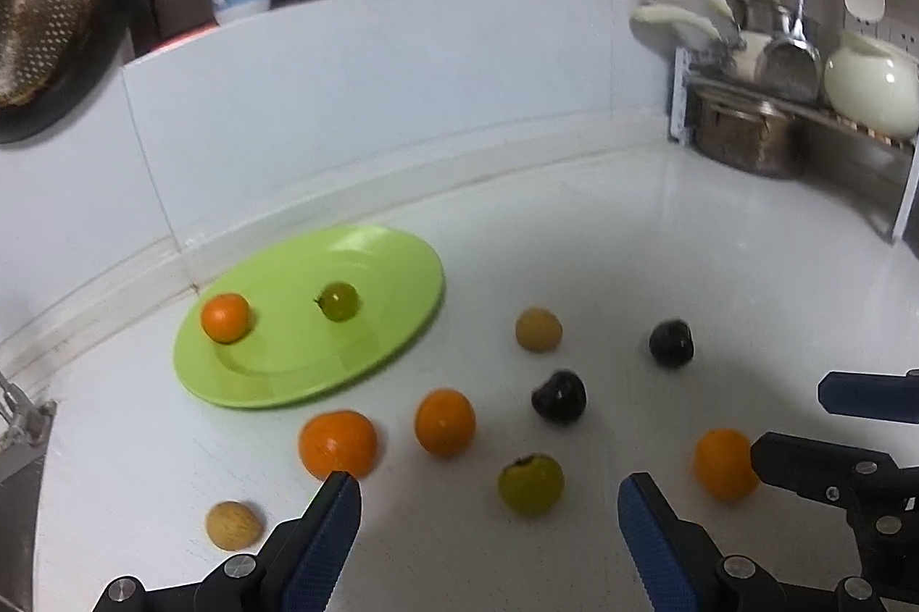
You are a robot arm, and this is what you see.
| farther one between the steel pot near (749, 135) and the green tomato near (532, 484) | The steel pot. |
| the green tomato near (532, 484) - width | 0.028 meters. |
| measured depth of the green plate near (295, 353) | 0.283 meters. |
